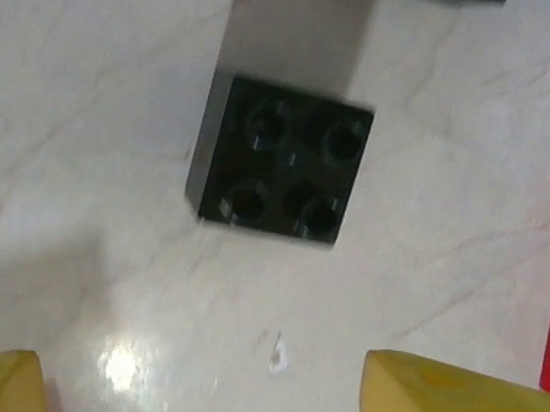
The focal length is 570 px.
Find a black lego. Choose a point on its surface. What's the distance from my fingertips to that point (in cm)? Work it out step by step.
Where the fingertips would meet: pixel (201, 382), depth ~ 9.3 cm
Black lego: pixel (281, 157), depth ~ 11.7 cm
Ahead = object depth - fingertip depth = 11.7 - 9.3 = 2.4 cm
Right of the fingertips ~ 1.6 cm
Down from the fingertips ~ -3.7 cm
Total distance = sqrt(ahead**2 + right**2 + down**2) = sqrt(2.4**2 + 1.6**2 + (-3.7)**2) = 4.7 cm
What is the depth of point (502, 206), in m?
0.151
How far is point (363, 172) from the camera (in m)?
0.142
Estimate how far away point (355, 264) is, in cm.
14.7
